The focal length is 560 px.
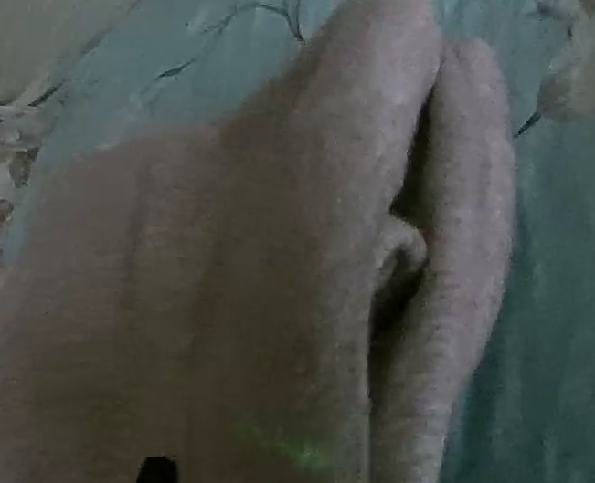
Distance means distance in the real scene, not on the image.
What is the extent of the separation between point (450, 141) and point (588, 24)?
0.067 metres

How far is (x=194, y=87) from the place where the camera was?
1.096 feet

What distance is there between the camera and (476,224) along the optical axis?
117mm

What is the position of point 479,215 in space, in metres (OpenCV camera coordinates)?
(0.039, -0.006, 0.118)

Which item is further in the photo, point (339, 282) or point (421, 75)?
point (421, 75)

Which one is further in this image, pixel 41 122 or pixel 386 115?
pixel 41 122

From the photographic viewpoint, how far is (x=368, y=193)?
0.364 ft

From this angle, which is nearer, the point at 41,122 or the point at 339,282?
the point at 339,282

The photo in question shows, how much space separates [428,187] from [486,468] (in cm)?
6.2

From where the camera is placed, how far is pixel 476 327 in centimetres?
10.8

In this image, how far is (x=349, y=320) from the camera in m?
0.098

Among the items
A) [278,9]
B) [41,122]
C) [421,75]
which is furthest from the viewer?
[41,122]

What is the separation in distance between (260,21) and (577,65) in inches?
8.09

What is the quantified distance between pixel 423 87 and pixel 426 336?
0.064 metres

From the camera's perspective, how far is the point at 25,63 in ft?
1.934

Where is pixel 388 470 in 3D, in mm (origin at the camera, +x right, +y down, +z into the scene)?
(16, 38, 89)

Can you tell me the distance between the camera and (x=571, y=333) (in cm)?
10.7

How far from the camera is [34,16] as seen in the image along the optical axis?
1.720 feet

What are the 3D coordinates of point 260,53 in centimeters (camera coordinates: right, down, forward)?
(-1.9, -10.1, 28.9)

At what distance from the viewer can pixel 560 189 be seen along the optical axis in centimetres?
12.7

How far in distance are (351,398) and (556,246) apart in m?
0.064

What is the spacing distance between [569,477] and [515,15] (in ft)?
0.471

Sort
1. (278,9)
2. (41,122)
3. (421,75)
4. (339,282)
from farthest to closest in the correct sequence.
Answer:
(41,122), (278,9), (421,75), (339,282)
